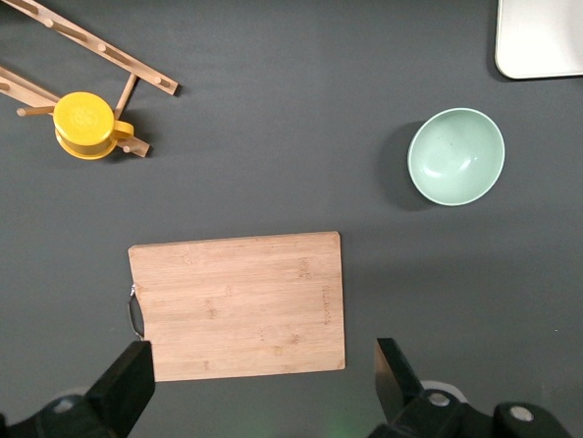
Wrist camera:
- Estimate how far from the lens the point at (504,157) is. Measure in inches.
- 22.8 in
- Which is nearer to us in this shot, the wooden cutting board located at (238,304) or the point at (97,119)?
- the point at (97,119)
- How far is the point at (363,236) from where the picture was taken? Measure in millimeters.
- 603 mm
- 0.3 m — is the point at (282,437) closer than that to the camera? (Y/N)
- N
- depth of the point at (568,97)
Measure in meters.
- 0.563 m
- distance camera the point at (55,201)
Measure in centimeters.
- 58.3 cm
